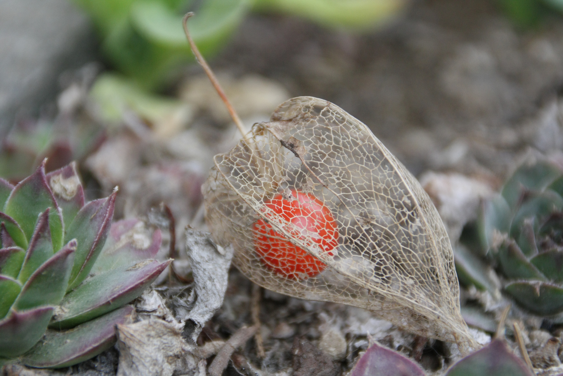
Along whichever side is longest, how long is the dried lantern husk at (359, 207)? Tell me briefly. The longest side of the dried lantern husk at (359, 207) is approximately 4.8 cm.
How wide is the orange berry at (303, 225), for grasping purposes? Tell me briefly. The real width of the orange berry at (303, 225) is roughly 1.3 cm.
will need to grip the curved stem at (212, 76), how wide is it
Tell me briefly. The width of the curved stem at (212, 76) is 0.1 cm.
